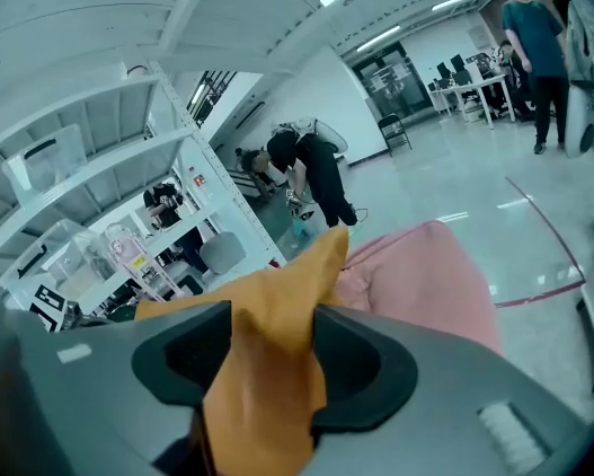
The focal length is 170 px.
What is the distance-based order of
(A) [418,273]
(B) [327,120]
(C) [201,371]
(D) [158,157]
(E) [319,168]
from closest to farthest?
(C) [201,371]
(A) [418,273]
(D) [158,157]
(E) [319,168]
(B) [327,120]

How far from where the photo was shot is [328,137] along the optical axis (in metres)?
1.448

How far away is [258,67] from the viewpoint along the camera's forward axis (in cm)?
203.1

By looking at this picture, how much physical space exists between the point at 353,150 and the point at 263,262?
3799mm

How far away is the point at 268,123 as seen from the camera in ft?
12.617

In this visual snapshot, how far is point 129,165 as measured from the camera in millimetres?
543

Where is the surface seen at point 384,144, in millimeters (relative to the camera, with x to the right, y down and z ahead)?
(2045, -2034, 3359)

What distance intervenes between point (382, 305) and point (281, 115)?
4674mm

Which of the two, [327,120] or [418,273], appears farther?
[327,120]

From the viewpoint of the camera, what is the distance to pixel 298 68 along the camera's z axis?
2.823 meters

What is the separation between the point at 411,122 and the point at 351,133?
225.1cm

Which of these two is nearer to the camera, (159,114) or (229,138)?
(159,114)

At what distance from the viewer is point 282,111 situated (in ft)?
11.653

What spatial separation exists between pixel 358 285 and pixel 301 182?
1.410 meters

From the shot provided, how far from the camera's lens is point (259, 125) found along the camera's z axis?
3932 millimetres

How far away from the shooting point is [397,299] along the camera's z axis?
7.10 inches

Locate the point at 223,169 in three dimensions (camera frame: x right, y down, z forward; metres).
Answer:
(-0.395, -0.369, 0.822)

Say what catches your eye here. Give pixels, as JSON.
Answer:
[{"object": "cushion", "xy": [283, 288]}]
